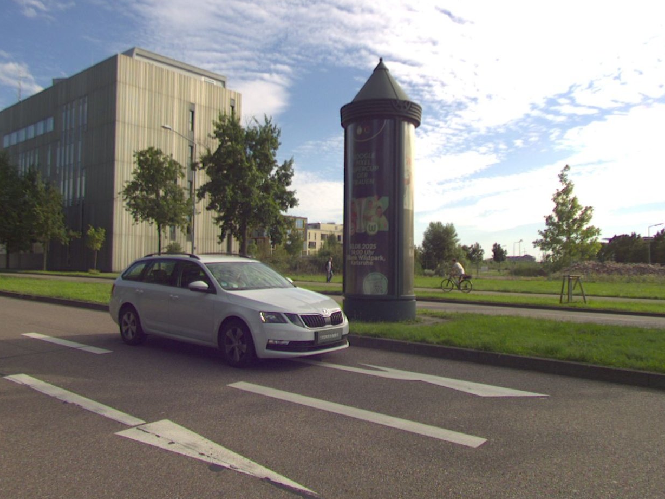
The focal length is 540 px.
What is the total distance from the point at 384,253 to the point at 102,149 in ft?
188

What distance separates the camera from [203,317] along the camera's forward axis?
732cm

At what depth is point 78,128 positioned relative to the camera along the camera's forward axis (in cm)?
6407

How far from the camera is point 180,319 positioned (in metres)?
7.73

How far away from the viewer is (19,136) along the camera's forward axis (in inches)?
2982

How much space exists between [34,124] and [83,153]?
1559 centimetres

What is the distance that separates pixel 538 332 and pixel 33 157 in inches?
3072

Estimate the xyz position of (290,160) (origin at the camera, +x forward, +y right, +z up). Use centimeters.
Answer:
(3595, -280, 580)

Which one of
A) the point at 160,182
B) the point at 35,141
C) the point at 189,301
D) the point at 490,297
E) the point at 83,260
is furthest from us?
the point at 35,141

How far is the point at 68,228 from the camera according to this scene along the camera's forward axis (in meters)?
64.8

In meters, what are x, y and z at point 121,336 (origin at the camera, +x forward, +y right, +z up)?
(8.88, -3.53, -1.40)

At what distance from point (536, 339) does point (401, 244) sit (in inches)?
133

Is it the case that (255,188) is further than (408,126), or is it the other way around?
(255,188)

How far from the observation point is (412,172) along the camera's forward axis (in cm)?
1114

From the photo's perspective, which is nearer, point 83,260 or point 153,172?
point 153,172

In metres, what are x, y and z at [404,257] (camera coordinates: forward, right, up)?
(10.77, 1.43, -0.15)

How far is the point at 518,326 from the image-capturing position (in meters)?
9.47

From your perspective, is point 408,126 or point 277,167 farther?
point 277,167

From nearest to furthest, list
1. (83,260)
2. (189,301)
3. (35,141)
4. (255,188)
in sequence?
(189,301) → (255,188) → (83,260) → (35,141)

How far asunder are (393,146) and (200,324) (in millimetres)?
5429

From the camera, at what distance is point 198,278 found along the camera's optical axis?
25.0ft

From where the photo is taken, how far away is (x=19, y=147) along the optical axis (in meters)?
75.5

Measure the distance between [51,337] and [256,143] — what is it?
25162 mm
